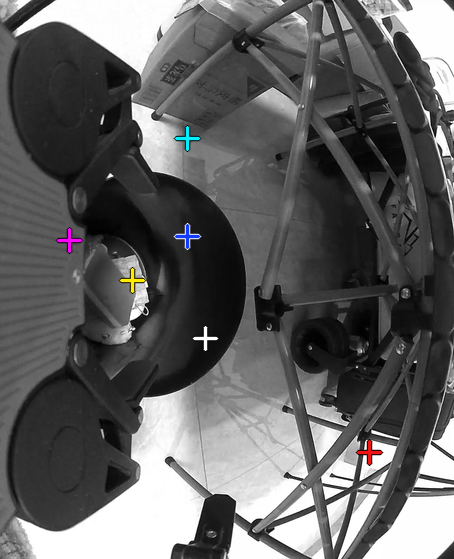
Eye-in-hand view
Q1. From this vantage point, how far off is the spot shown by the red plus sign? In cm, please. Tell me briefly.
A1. It's 100.3 centimeters away.

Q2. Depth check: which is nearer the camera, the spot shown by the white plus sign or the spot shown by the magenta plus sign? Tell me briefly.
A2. That would be the spot shown by the magenta plus sign.

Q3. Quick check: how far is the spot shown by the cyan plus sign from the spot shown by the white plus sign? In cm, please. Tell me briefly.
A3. Roughly 49.6 centimeters.

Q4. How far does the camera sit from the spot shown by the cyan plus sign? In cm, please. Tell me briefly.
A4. It's 57.3 centimeters away.

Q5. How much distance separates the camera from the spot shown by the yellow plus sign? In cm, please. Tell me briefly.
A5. Its depth is about 42.5 centimeters.

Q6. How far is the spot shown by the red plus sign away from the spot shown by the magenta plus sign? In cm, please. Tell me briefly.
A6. Around 159.1 centimeters, point to point.

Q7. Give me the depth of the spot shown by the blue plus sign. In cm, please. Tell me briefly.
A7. It's roughly 33.1 centimeters from the lens.

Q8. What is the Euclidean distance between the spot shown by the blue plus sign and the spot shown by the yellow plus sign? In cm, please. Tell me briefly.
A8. Estimated: 15.2 centimeters.

